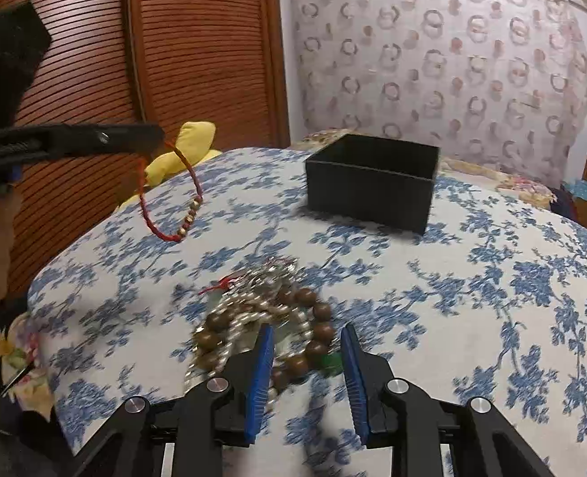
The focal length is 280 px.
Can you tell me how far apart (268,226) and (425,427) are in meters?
0.243

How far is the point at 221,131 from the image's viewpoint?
3.589 ft

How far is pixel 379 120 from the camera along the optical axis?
76.99 inches

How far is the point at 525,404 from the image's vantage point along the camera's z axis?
3.88 inches

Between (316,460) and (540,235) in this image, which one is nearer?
(316,460)

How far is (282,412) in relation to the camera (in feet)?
0.418

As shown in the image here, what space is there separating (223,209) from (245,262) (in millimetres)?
110

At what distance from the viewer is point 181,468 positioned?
0.040 metres

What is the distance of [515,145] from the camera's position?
142.8 cm

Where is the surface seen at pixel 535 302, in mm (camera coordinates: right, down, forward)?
(199, 47, 159)

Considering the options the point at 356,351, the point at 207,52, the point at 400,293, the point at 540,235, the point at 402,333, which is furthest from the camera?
the point at 207,52

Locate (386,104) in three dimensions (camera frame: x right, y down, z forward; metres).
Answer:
(0.686, -1.040, 1.852)

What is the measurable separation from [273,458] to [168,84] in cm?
104.6

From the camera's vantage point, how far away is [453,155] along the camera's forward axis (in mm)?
1768

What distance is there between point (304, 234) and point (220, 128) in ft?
3.272

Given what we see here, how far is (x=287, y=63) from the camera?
1994 millimetres

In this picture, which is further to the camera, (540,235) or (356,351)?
(540,235)

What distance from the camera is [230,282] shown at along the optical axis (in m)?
0.198

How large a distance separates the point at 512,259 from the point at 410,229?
111mm

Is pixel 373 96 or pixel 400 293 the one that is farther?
pixel 373 96

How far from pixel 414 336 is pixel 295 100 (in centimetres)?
238.0

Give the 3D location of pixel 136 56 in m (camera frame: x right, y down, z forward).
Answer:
(-0.510, -0.602, 0.645)

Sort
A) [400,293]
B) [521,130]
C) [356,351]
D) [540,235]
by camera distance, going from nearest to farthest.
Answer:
[356,351] < [400,293] < [540,235] < [521,130]
